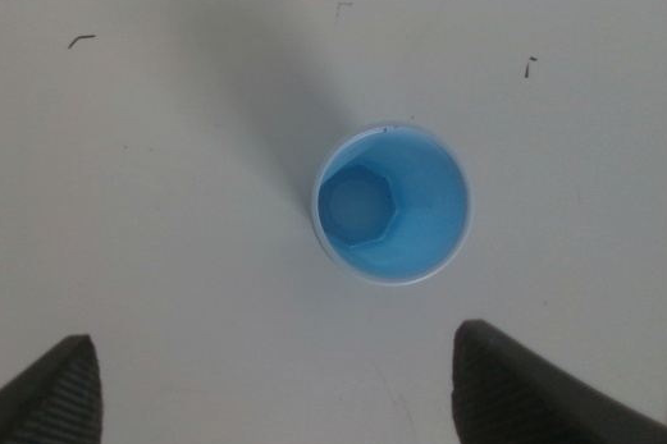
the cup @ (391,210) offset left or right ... 6.7 cm right
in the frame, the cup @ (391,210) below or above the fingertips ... above
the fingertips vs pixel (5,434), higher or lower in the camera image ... higher
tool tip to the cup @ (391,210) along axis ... 19.9 cm
